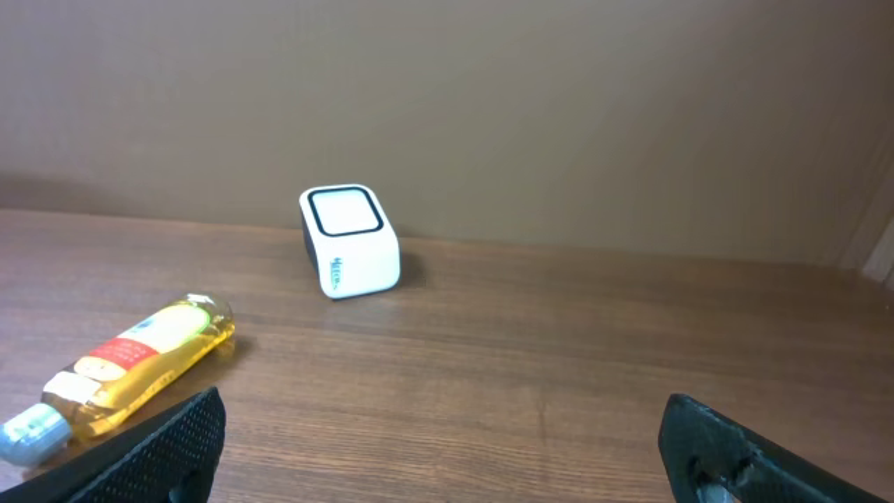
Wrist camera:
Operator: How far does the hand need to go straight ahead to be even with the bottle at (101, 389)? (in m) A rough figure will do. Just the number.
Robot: 0.16
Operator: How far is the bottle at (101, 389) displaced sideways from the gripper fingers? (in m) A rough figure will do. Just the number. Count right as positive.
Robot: -0.23
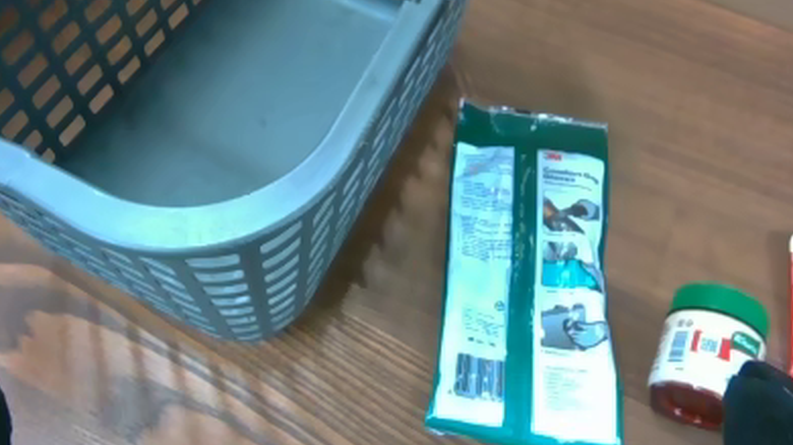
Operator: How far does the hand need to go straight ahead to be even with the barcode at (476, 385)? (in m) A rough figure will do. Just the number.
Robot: 0.28
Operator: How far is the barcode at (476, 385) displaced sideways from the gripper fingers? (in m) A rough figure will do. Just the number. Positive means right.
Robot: +0.07
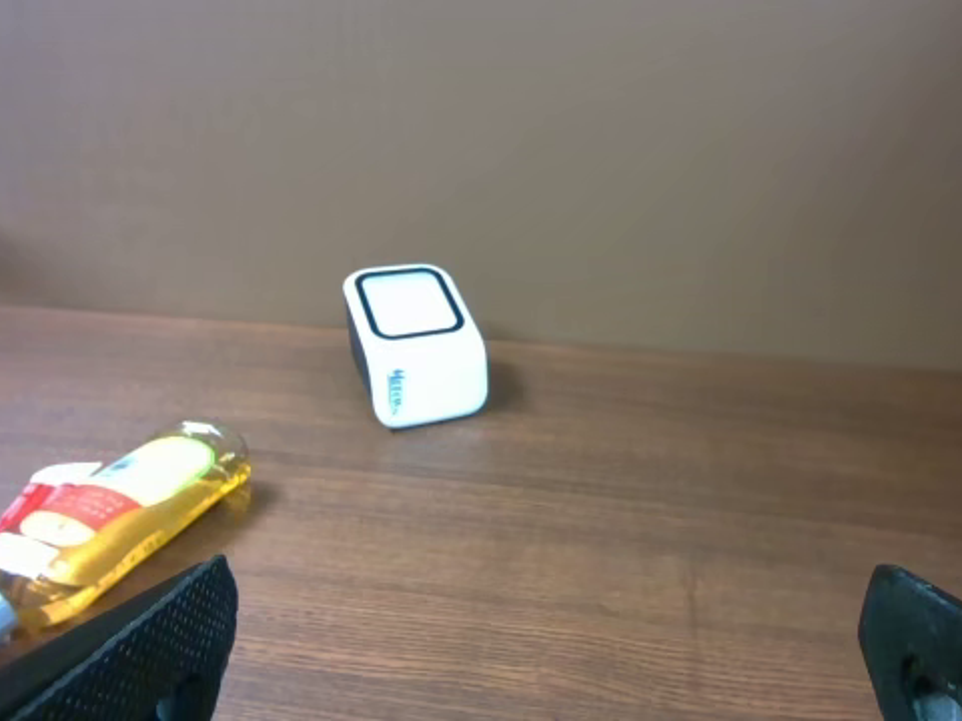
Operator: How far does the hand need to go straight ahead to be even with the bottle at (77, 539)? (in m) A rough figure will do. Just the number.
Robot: 0.17
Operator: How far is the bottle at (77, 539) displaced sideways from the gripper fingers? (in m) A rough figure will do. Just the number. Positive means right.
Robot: -0.23
